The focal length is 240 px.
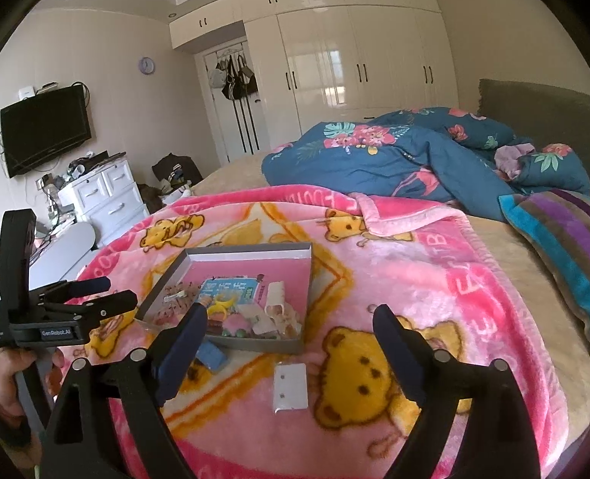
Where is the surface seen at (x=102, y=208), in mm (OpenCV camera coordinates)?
(-1260, -216, 1145)

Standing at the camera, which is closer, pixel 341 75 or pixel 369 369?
pixel 369 369

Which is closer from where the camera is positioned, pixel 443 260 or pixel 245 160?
pixel 443 260

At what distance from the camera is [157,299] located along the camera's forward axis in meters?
0.403

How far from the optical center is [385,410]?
194 mm

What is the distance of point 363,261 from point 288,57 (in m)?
2.646

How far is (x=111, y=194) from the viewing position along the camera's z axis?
1219 mm

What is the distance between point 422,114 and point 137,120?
7.857 ft

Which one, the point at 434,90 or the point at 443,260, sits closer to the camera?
the point at 443,260

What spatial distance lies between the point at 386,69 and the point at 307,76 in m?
0.894

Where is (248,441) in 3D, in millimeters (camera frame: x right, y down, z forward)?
(-51, 227, 185)

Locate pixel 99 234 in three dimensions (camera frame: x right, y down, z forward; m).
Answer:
(-1.244, -0.038, 1.105)

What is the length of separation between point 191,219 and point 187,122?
2585 mm

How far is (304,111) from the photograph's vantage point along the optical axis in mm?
2396

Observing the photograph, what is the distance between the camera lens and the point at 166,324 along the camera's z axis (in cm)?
35.7

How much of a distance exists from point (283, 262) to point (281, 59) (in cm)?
262.3

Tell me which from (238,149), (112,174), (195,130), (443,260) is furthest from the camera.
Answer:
(238,149)

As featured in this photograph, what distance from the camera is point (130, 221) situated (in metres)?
1.382

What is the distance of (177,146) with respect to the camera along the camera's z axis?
2423mm

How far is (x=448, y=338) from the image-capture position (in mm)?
254

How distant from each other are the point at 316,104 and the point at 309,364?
2671 millimetres

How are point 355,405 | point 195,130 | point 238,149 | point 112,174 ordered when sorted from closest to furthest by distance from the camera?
1. point 355,405
2. point 112,174
3. point 195,130
4. point 238,149

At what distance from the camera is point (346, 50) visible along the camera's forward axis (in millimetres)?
1910
